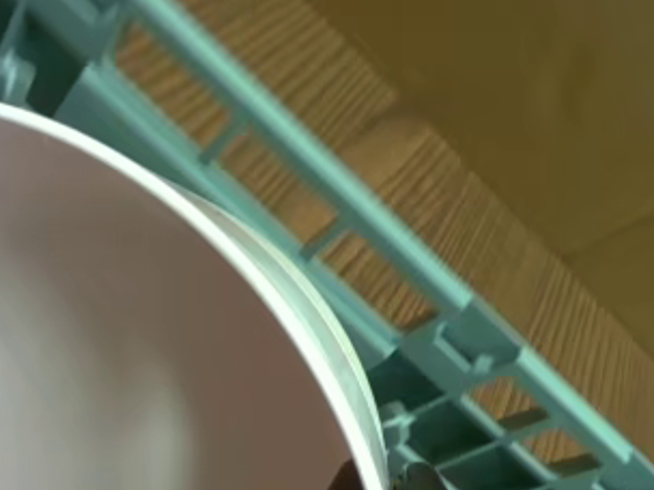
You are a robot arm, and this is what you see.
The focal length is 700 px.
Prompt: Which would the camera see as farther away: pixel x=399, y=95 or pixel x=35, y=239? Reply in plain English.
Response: Pixel x=399, y=95 is more distant.

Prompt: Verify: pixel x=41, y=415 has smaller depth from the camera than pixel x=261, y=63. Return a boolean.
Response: True

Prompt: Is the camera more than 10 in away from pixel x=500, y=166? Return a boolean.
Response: True

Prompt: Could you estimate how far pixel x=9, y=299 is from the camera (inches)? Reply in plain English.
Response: 5 in, roughly.

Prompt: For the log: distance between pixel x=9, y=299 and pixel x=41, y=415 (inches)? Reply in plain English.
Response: They're about 1 in apart.

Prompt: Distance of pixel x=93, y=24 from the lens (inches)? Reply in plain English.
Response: It's roughly 10 in from the lens.

